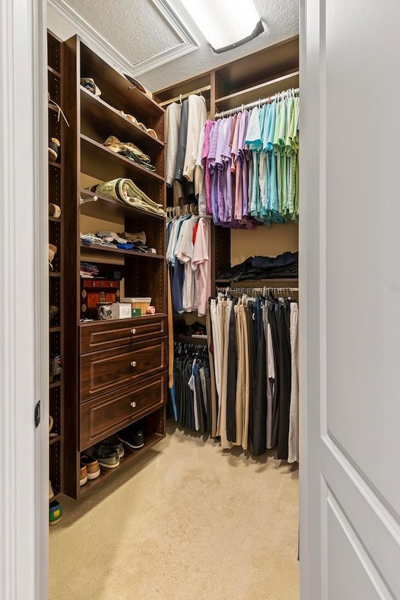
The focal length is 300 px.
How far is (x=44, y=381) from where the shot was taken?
715 millimetres

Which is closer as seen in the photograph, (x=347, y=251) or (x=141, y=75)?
(x=347, y=251)

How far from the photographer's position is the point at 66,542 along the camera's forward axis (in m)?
1.40

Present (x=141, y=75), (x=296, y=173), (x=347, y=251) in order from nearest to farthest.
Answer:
(x=347, y=251) < (x=296, y=173) < (x=141, y=75)

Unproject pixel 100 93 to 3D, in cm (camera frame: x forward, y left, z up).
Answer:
(182, 62, 130)

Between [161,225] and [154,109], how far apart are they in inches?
33.4

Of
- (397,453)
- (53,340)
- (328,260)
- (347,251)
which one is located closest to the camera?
(397,453)

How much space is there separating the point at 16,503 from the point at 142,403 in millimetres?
1369

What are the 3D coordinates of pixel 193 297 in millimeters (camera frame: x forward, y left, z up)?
(2366, 48, 22)

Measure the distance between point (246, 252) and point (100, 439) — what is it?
174 cm

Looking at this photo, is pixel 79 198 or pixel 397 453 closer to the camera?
pixel 397 453

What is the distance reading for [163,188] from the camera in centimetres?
221

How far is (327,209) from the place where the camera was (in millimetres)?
625

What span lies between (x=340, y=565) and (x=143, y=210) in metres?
1.89

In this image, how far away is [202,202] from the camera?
2.27 meters

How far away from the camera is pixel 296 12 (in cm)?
170

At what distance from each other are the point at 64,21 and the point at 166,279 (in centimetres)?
171

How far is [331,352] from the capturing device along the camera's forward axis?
62 centimetres

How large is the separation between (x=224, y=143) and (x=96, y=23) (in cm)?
105

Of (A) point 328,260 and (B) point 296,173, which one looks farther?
(B) point 296,173

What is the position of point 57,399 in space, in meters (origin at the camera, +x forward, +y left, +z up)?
(1.61, 0.76, -0.53)

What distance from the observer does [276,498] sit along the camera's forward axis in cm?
169

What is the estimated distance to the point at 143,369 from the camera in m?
1.97
